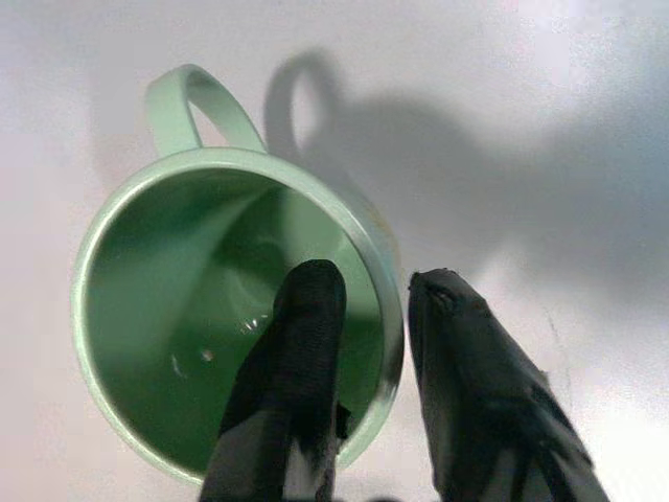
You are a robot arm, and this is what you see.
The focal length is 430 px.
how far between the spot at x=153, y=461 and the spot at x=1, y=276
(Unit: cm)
about 19.5 cm
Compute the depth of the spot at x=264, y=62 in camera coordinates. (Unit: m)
about 0.179 m
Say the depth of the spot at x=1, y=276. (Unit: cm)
about 23.9 cm
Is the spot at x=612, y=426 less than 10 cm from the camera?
no
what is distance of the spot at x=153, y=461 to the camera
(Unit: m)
about 0.111 m
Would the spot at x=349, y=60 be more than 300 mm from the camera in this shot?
no
